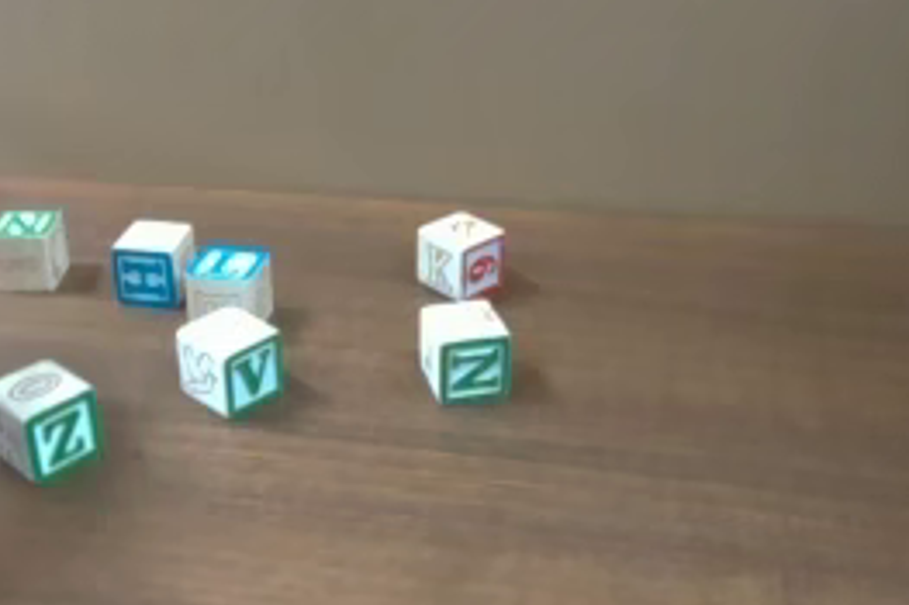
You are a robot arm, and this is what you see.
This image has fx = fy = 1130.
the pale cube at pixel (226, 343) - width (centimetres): 4
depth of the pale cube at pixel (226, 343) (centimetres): 44
